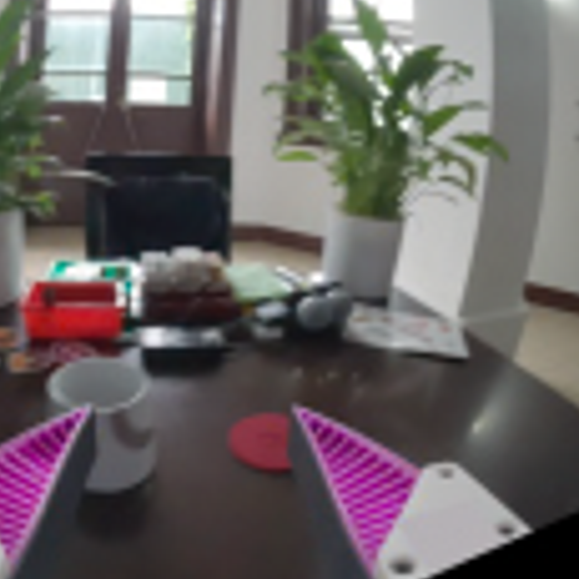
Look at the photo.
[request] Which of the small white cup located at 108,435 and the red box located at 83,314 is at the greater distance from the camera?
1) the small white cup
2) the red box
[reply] 2)
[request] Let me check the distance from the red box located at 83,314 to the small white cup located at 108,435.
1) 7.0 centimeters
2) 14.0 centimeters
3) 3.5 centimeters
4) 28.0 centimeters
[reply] 4)
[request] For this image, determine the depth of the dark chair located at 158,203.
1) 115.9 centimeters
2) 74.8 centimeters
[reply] 1)
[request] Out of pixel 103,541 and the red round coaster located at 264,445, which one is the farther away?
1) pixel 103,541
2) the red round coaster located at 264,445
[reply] 2)
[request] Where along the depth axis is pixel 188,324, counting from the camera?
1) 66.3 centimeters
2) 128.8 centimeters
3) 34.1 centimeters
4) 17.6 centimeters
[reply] 1)
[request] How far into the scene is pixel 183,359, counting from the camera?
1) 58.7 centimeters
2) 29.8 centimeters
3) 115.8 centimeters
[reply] 1)
